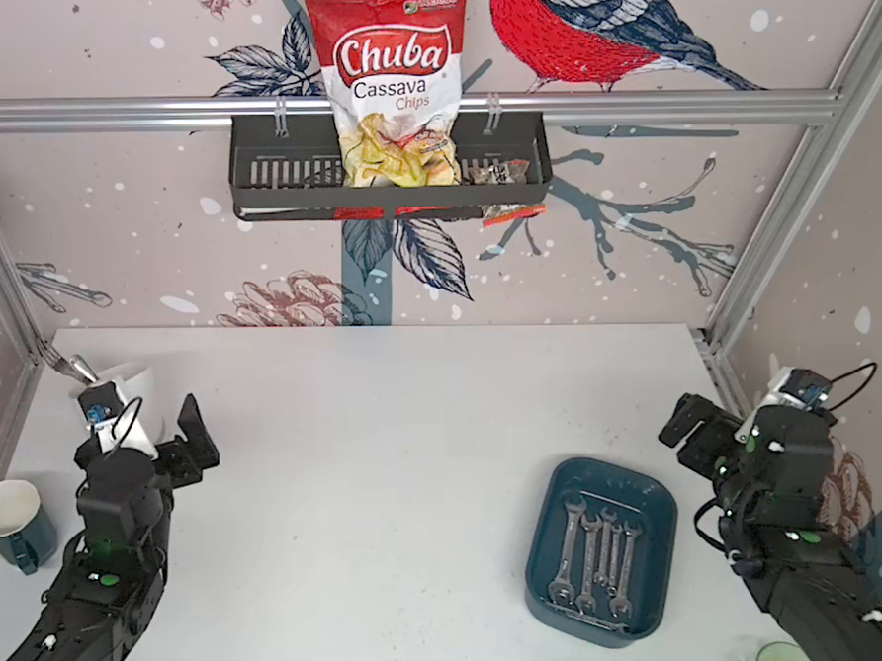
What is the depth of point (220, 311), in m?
1.243
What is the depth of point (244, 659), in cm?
89.5
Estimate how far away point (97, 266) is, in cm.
118.1
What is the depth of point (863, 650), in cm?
50.0
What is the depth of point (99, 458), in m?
0.636
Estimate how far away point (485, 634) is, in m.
0.904
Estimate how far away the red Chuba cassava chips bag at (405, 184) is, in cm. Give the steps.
Endpoints: (348, 184), (462, 183)
Real size: about 14.1 cm
Apparent size = sqrt((462 - 348)^2 + (184 - 183)^2) = 114 px
Focal length: about 720 px
Distance from the camera = focal length * real size / apparent size = 720 * 14.1 / 114 = 89.1 cm
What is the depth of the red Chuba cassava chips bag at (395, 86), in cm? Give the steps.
Endpoints: (327, 93), (463, 80)
Real size: about 16.0 cm
Apparent size = sqrt((463 - 327)^2 + (93 - 80)^2) = 137 px
Distance from the camera = focal length * real size / apparent size = 720 * 16.0 / 137 = 84.1 cm
